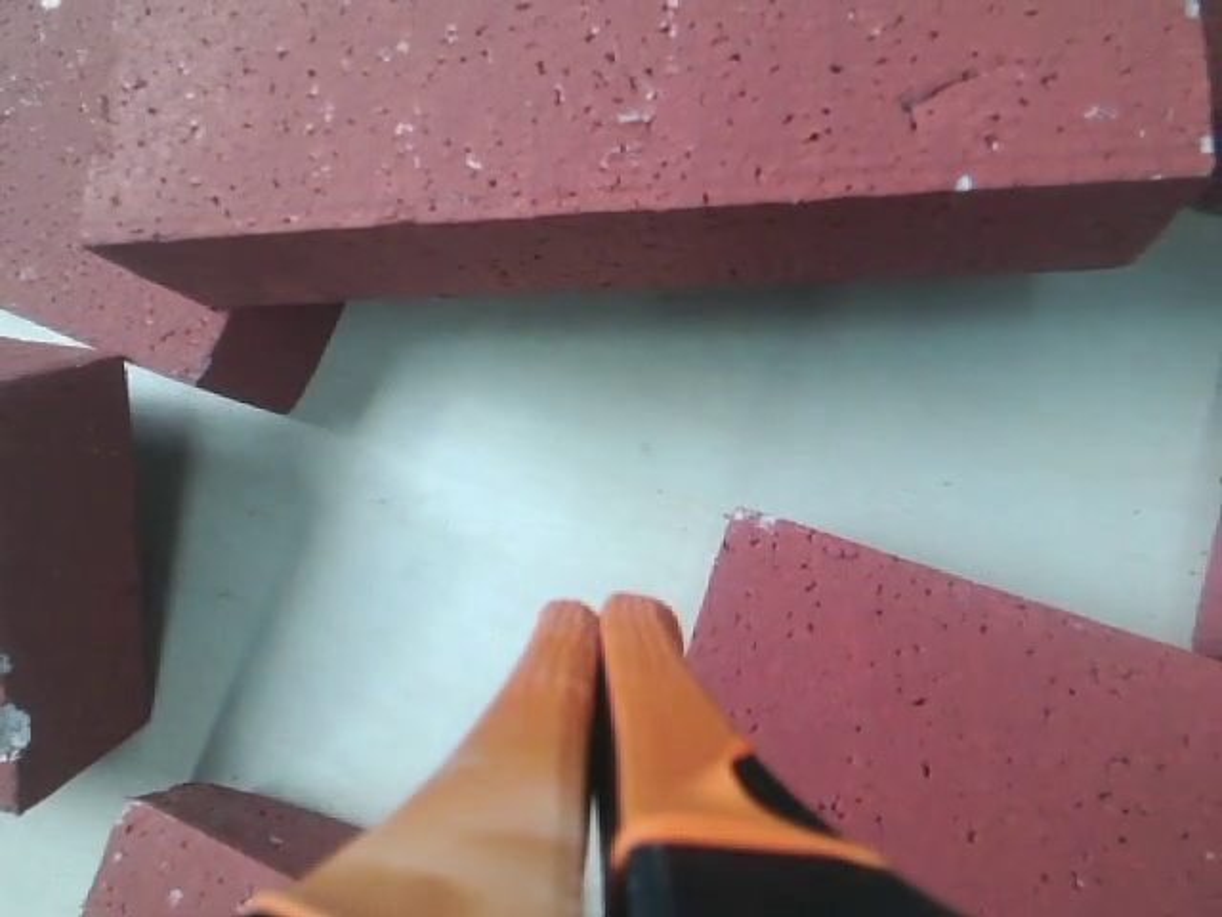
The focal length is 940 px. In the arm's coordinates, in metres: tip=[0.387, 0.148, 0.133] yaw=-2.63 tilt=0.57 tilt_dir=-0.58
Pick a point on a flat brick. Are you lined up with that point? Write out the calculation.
Flat brick: pixel (955, 709)
Where the gripper would land: (722, 617)
Gap right in the picture ~ 0.050 m
Gap up in the picture ~ -0.018 m
Picture right, in the arm's axes = (cos(yaw), sin(yaw)) = (cos(-2.63), sin(-2.63)) = (-0.872, -0.490)
Picture up, in the arm's axes = (-sin(yaw), cos(yaw)) = (0.490, -0.872)
Move = gap right * picture right + gap up * picture up = 0.050 * (-0.872, -0.490) + (-0.018) * (0.490, -0.872) = (-0.052, -0.009) m
Goal = tip + move = (0.387, 0.148) + (-0.052, -0.009) = (0.335, 0.139) m
Length of the move = sqrt((-0.052)**2 + (-0.009)**2) = 0.053 m
Lined up (within 0.02 m)? 0.053 >= 0.02, so no
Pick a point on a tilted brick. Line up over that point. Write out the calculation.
Tilted brick: pixel (650, 134)
Where the gripper would land: (722, 617)
Gap right in the picture ~ -0.009 m
Gap up in the picture ~ 0.099 m
Picture right, in the arm's axes = (cos(yaw), sin(yaw)) = (cos(-2.63), sin(-2.63)) = (-0.872, -0.490)
Picture up, in the arm's axes = (-sin(yaw), cos(yaw)) = (0.490, -0.872)
Move = gap right * picture right + gap up * picture up = -0.009 * (-0.872, -0.490) + 0.099 * (0.490, -0.872) = (0.056, -0.082) m
Goal = tip + move = (0.387, 0.148) + (0.056, -0.082) = (0.443, 0.066) m
Length of the move = sqrt(0.056**2 + (-0.082)**2) = 0.099 m
Lined up before the move (within 0.02 m)? 0.099 >= 0.02, so no
